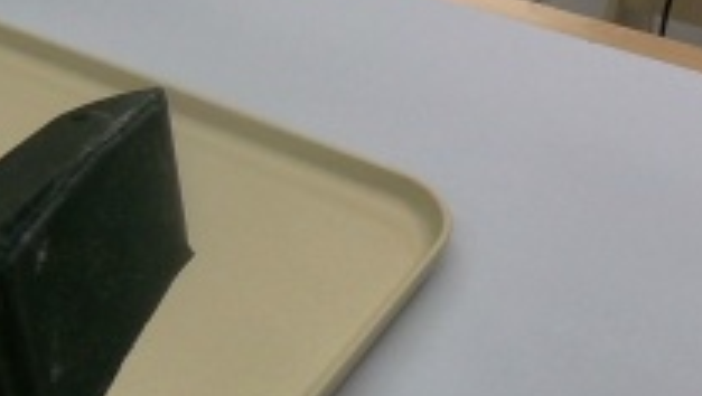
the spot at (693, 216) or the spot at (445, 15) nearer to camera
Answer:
spot at (693, 216)
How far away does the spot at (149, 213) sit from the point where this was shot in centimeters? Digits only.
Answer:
9.2
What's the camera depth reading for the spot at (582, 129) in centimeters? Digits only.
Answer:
35.1
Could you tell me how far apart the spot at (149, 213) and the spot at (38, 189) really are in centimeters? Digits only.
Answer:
1.7
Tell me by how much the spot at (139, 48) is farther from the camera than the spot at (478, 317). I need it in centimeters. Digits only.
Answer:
15.7
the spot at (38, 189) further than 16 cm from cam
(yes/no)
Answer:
no
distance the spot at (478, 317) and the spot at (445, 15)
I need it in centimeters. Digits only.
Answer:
27.4
